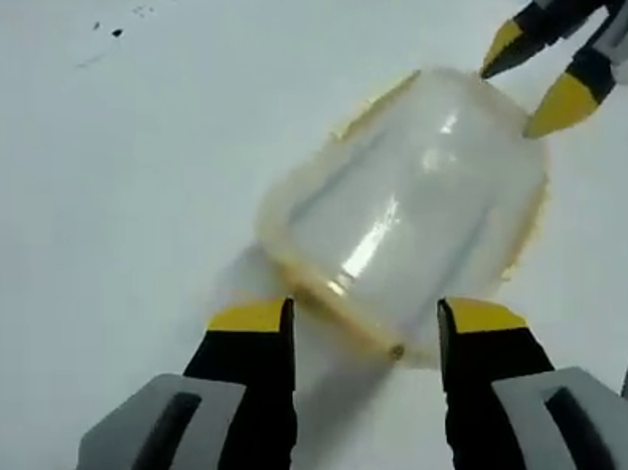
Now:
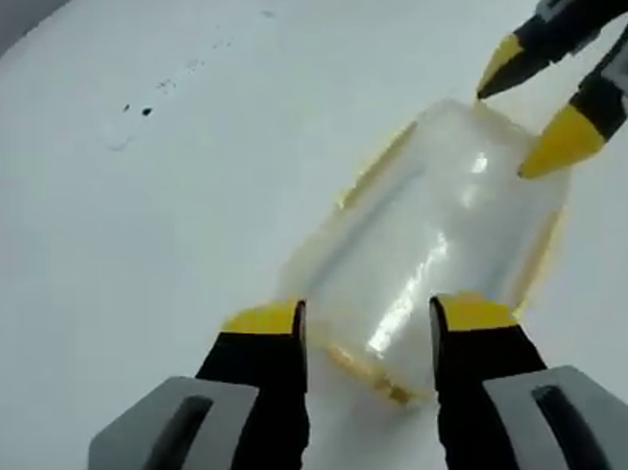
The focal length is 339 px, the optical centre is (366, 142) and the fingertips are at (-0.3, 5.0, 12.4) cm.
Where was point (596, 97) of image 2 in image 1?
[589, 66]
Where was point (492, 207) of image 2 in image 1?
[478, 170]
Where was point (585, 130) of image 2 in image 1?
[581, 95]
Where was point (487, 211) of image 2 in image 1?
[473, 174]
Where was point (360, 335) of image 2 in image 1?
[338, 281]
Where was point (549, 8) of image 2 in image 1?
out of view
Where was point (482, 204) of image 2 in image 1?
[467, 170]
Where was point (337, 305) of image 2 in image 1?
[316, 247]
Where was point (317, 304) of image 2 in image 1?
[294, 244]
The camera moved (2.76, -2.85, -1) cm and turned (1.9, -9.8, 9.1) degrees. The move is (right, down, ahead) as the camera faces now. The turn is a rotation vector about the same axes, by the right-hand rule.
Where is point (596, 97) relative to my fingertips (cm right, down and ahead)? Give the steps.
Match in image 1: (589, 66)
Lens distortion: too large to triangulate
Estimated depth: about 13.2 cm
Right of the camera: about 10.9 cm
Down from the camera: about -2.1 cm
From the fingertips = (right, down, depth) - fingertips = (10.9, -2.1, 13.2) - (-0.3, 5.0, 12.4) = (11.2, -7.1, 0.8) cm
If I closed now, would that point be between the fingertips? no
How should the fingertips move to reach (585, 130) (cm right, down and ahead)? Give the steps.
Match in image 1: (581, 95)
Lens distortion: too large to triangulate
Estimated depth: about 13.7 cm
Right of the camera: about 10.5 cm
Down from the camera: about -0.6 cm
From the fingertips = (right, down, depth) - fingertips = (10.5, -0.6, 13.7) - (-0.3, 5.0, 12.4) = (10.8, -5.6, 1.3) cm
If I closed now, would that point be between the fingertips? no
